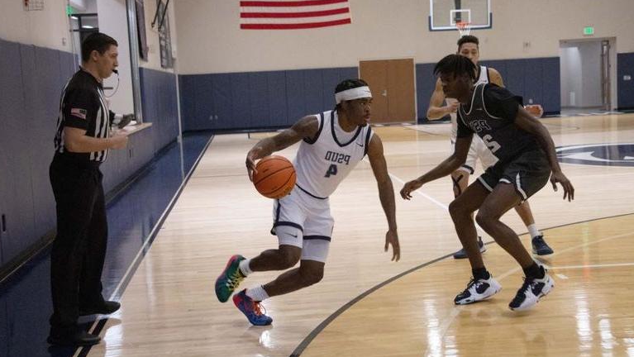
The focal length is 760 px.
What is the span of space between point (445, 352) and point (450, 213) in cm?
119

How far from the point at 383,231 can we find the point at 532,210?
189cm

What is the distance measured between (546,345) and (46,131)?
19.4 ft

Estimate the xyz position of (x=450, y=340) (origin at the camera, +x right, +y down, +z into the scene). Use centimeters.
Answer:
(75, 91, 425)

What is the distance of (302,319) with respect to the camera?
484 centimetres

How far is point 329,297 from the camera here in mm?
5343

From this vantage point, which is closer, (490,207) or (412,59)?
(490,207)

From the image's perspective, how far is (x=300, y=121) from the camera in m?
4.54

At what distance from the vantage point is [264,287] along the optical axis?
15.5 feet

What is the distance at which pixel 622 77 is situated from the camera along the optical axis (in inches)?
1124

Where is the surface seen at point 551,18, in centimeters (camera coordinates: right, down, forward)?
(847, -577, 2750)

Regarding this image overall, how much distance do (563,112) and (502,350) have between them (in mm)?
27214

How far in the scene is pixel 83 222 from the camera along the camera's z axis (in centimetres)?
452

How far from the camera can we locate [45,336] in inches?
183

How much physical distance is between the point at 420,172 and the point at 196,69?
16.5 meters

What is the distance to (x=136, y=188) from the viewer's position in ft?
40.5

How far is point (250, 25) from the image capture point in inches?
862

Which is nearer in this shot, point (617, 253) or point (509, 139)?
point (509, 139)

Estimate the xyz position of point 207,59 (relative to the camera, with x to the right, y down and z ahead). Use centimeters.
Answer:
(-392, -429, 2737)

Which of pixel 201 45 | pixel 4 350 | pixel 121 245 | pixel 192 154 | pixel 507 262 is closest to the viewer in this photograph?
pixel 4 350

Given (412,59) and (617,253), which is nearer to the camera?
(617,253)

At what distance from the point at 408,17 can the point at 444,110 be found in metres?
21.6

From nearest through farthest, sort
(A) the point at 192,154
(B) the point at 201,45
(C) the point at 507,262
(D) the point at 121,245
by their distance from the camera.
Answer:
(C) the point at 507,262, (D) the point at 121,245, (A) the point at 192,154, (B) the point at 201,45
